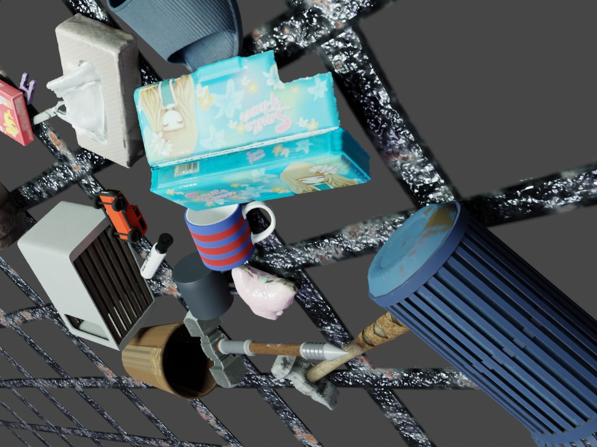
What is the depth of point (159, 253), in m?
0.90
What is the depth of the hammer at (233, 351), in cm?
85.0
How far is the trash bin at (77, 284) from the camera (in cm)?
97.1
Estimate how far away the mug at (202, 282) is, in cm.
85.5
